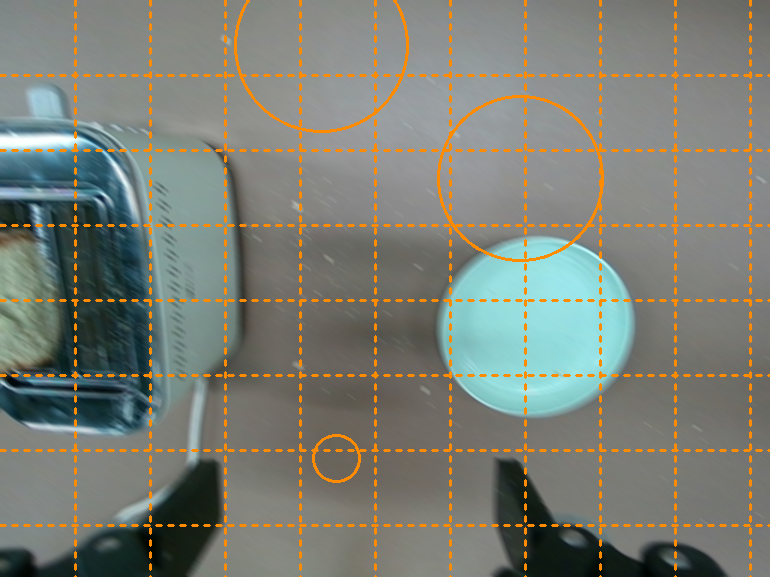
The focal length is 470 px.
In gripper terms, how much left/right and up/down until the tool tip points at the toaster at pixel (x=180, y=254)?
163 mm to the left, 75 mm up
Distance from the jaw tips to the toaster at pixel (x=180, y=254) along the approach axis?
228 mm
